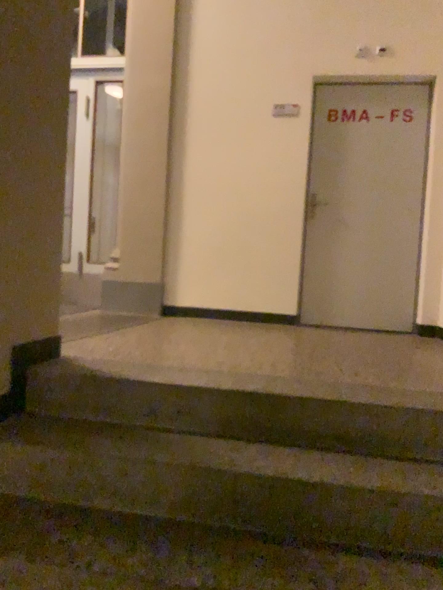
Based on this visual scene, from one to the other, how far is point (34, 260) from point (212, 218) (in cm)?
245

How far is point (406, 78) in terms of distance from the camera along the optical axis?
3.87m

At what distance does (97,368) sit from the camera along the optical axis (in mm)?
1896

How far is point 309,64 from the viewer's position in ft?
13.1

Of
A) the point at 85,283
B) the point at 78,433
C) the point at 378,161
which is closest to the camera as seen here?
the point at 78,433

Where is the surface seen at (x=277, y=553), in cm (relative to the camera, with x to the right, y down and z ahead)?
(14, 68, 127)

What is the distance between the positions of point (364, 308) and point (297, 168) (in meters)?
1.27

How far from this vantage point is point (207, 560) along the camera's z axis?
48.2 inches

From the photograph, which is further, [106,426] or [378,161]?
[378,161]

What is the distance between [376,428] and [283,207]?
270 centimetres

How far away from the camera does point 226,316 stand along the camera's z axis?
4.20 m

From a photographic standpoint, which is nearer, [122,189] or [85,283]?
[122,189]

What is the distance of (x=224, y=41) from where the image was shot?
13.5 ft

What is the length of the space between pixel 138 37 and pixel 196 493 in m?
3.84

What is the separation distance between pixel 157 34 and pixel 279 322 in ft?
8.55

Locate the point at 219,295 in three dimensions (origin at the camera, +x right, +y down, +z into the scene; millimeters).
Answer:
(-12, 54, 4168)

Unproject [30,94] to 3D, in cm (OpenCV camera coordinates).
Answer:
(-67, -68, 174)

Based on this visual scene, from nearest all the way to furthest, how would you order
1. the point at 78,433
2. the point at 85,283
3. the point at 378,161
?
1. the point at 78,433
2. the point at 378,161
3. the point at 85,283

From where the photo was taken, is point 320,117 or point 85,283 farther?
point 85,283

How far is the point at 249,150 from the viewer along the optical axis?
13.5 feet

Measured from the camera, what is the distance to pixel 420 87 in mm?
3938

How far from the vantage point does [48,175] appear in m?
1.89

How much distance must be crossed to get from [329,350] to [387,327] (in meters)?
1.60
